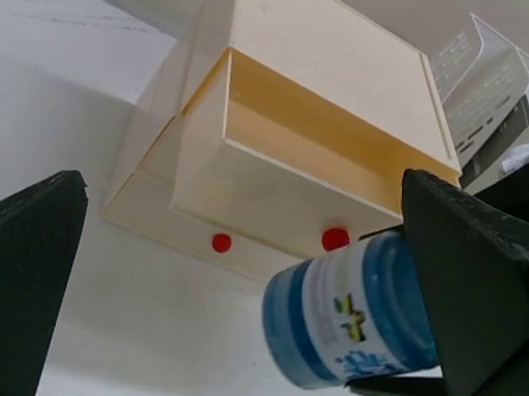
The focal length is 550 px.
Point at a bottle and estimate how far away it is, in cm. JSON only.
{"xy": [355, 308], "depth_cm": 24.0}
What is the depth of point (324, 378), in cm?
25.6
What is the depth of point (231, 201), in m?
0.347
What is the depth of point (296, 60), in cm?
41.6
